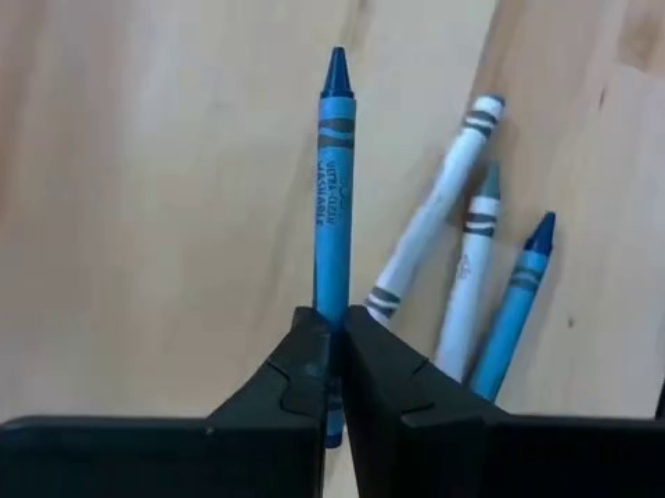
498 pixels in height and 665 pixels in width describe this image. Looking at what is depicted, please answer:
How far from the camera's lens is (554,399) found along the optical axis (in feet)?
0.496

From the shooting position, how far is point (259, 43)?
0.422 feet

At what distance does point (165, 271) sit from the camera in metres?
0.123

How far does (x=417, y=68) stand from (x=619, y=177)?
7.7cm

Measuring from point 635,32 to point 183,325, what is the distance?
173mm

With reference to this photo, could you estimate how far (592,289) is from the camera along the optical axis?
15.4 cm

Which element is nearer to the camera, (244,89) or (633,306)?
(244,89)

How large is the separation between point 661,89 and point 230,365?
6.56 inches

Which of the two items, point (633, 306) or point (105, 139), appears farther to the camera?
point (633, 306)

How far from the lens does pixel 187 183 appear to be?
12.5cm

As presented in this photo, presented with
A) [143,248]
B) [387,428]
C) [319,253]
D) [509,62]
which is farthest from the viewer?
[509,62]

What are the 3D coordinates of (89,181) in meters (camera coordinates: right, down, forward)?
(-0.067, -0.019, 0.118)

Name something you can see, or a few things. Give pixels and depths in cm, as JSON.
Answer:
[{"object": "blue crayon", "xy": [331, 194], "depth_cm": 10.0}]

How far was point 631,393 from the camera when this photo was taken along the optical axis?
157 mm

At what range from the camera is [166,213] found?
123 mm

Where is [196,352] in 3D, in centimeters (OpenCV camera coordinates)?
(-3.9, 3.0, 12.5)

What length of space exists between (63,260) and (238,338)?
2.10 inches

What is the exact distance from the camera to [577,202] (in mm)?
152
